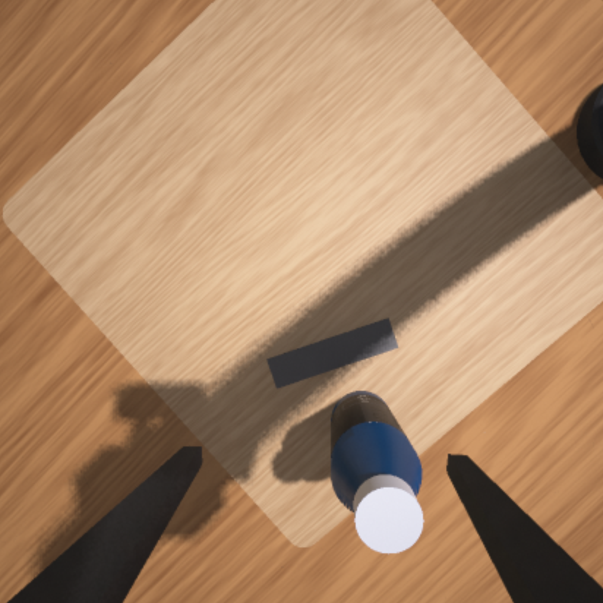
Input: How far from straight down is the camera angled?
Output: 5°
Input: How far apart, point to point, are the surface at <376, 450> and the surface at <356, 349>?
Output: 4.9 inches
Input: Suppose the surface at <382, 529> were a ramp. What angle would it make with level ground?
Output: 0°
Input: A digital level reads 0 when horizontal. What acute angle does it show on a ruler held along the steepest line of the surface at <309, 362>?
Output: 0°
